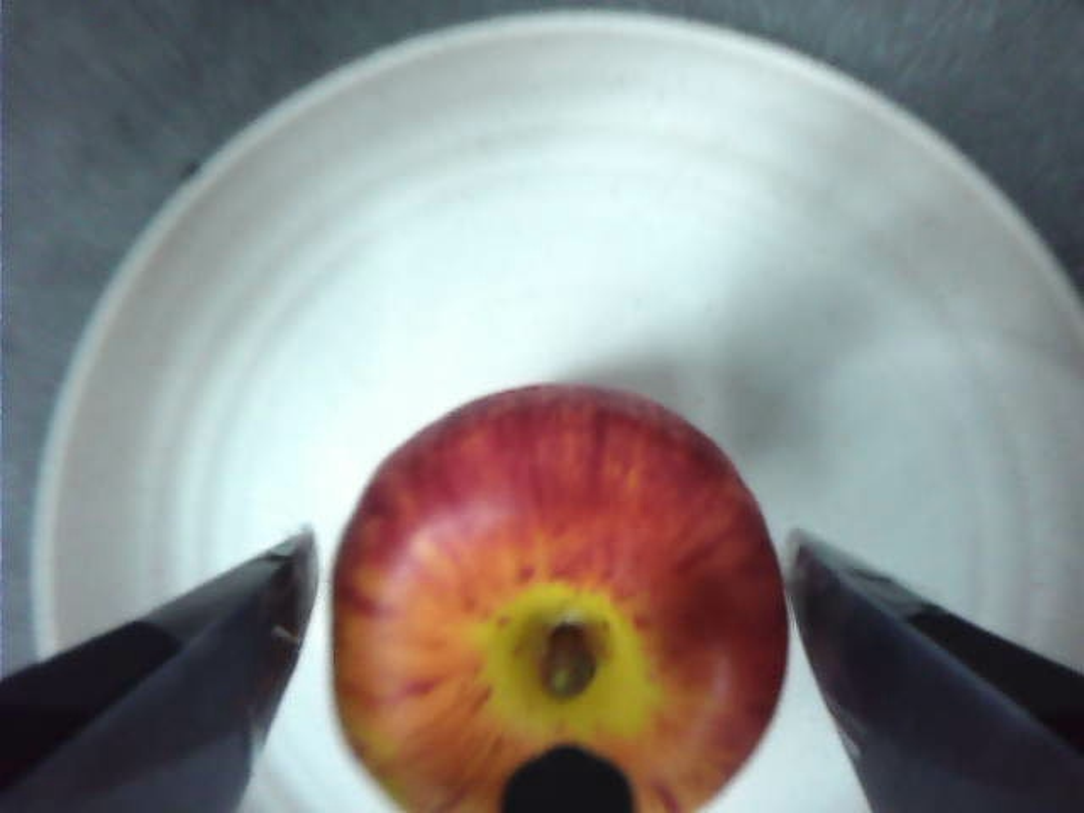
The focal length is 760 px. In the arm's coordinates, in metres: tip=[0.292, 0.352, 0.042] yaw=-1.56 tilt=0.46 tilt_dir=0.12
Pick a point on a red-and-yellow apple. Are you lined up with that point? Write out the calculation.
Red-and-yellow apple: pixel (559, 593)
Going straight down, the gripper lands at: (554, 551)
Gap right in the image ≈ 0.003 m
Gap up in the image ≈ -0.001 m
Image right, in the arm's axes = (cos(yaw), sin(yaw)) = (cos(-1.56), sin(-1.56)) = (0.011, -1.000)
Image up, in the arm's axes = (-sin(yaw), cos(yaw)) = (1.000, 0.011)
Move = gap right * image right + gap up * image up = 0.003 * (0.011, -1.000) + (-0.001) * (1.000, 0.011) = (-0.001, -0.003) m
Target = tip + move = (0.292, 0.352) + (-0.001, -0.003) = (0.291, 0.349) m
Length of the move = sqrt((-0.001)^2 + (-0.003)^2) = 0.003 m
Lined up (within 0.02 m)? 0.003 < 0.02, so yes
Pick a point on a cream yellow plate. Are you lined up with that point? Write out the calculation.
Cream yellow plate: pixel (510, 205)
Going straight down, the gripper lands at: (554, 551)
Gap right in the image ≈ -0.010 m
Gap up in the image ≈ 0.067 m
Image right, in the arm's axes = (cos(yaw), sin(yaw)) = (cos(-1.56), sin(-1.56)) = (0.011, -1.000)
Image up, in the arm's axes = (-sin(yaw), cos(yaw)) = (1.000, 0.011)
Move = gap right * image right + gap up * image up = -0.010 * (0.011, -1.000) + 0.067 * (1.000, 0.011) = (0.067, 0.011) m
Target = tip + move = (0.292, 0.352) + (0.067, 0.011) = (0.359, 0.363) m
Length of the move = sqrt(0.067^2 + 0.011^2) = 0.068 m
Lined up (within 0.02 m)? 0.068 >= 0.02, so no
